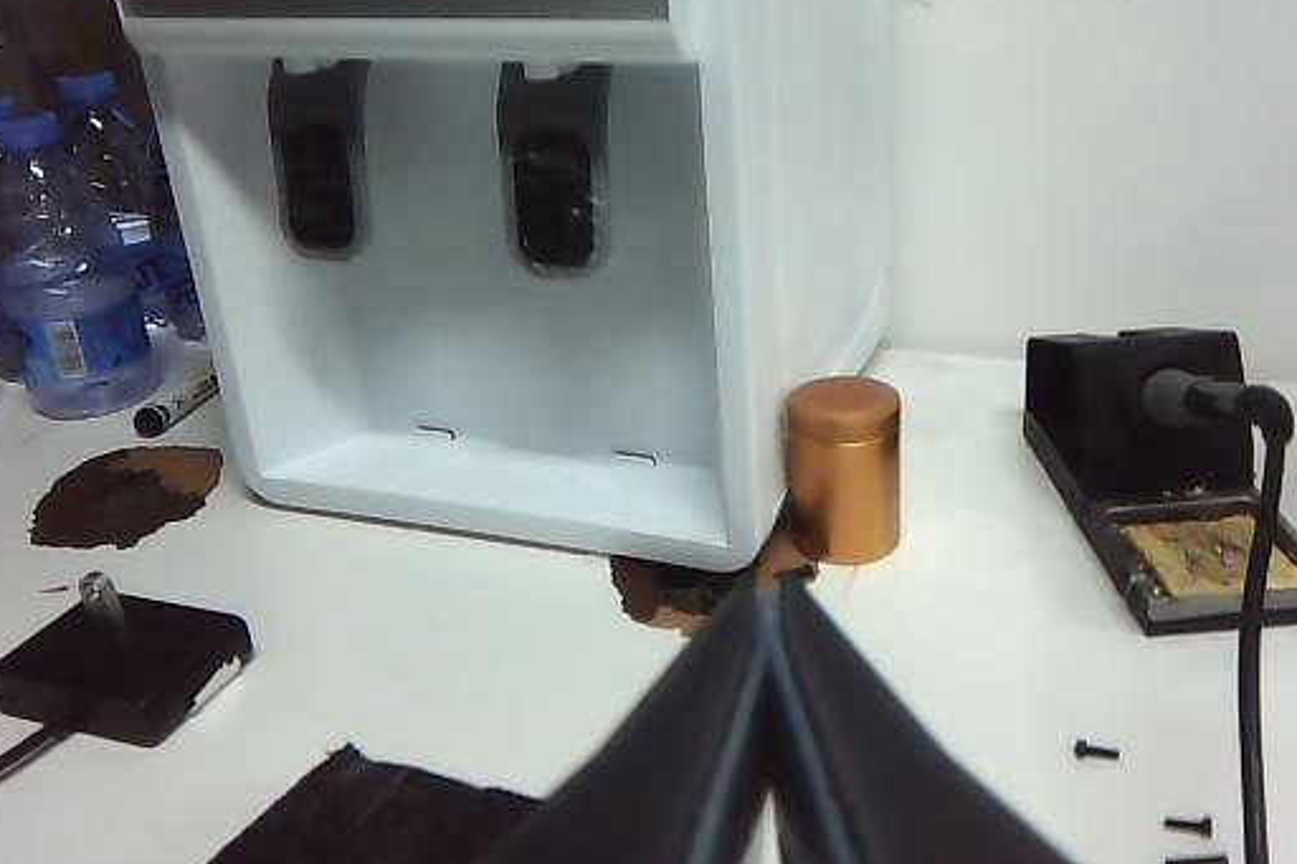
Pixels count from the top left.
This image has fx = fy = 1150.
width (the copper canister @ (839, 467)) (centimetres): 4.7
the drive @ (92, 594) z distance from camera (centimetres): 40.6
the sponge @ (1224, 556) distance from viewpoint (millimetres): 440
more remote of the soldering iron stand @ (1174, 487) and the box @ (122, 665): soldering iron stand
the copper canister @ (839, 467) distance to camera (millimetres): 452
